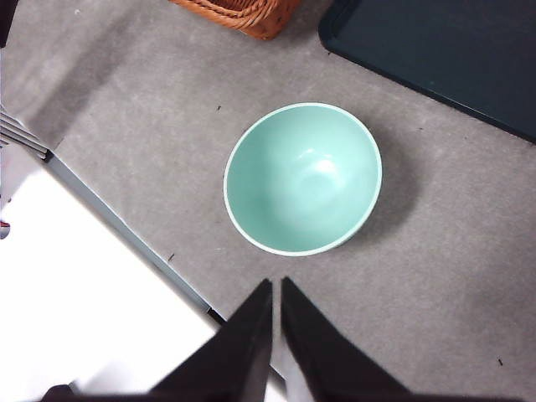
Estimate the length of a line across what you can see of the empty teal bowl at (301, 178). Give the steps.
True size ~ 12.0 cm
Opposite edges: (224, 179), (381, 179)
Size in pixels = 381 - 224 = 157 px
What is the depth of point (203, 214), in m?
0.360
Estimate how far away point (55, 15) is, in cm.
53.7
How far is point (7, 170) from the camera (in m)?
0.472
